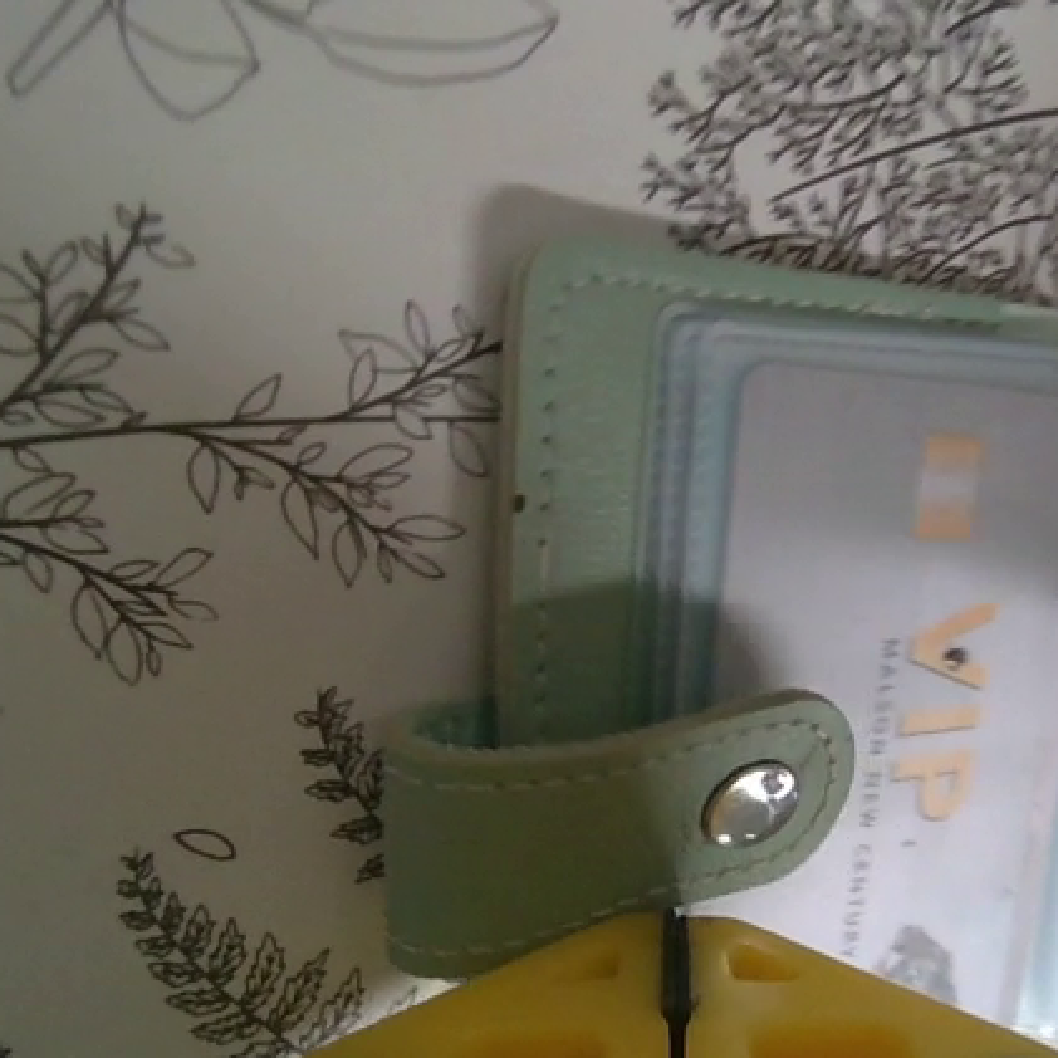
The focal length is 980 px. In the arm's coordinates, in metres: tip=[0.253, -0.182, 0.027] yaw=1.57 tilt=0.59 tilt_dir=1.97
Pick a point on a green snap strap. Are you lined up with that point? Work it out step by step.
Green snap strap: pixel (574, 843)
Going straight down, the gripper lands at: (603, 895)
Offset right in the picture ≈ -0.010 m
Offset up in the picture ≈ 0.015 m
Picture right, in the arm's axes = (cos(yaw), sin(yaw)) = (cos(1.57), sin(1.57)) = (0.001, 1.000)
Picture up, in the arm's axes = (-sin(yaw), cos(yaw)) = (-1.000, 0.001)
Move = offset right × picture right + offset up × picture up = -0.010 × (0.001, 1.000) + 0.015 × (-1.000, 0.001) = (-0.015, -0.010) m
Goal = tip + move = (0.253, -0.182) + (-0.015, -0.010) = (0.238, -0.192) m
Length of the move = √((-0.015)² + (-0.010)²) = 0.018 m
Lined up (within 0.02 m)? 0.018 < 0.02, so yes
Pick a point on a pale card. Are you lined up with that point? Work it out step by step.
Pale card: pixel (926, 654)
Going straight down, the gripper lands at: (603, 895)
Offset right in the picture ≈ 0.037 m
Offset up in the picture ≈ 0.023 m
Picture right, in the arm's axes = (cos(yaw), sin(yaw)) = (cos(1.57), sin(1.57)) = (0.001, 1.000)
Picture up, in the arm's axes = (-sin(yaw), cos(yaw)) = (-1.000, 0.001)
Move = offset right × picture right + offset up × picture up = 0.037 × (0.001, 1.000) + 0.023 × (-1.000, 0.001) = (-0.023, 0.037) m
Goal = tip + move = (0.253, -0.182) + (-0.023, 0.037) = (0.230, -0.145) m
Length of the move = √((-0.023)² + 0.037²) = 0.044 m
Lined up (within 0.02 m)? 0.044 ≥ 0.02, so no
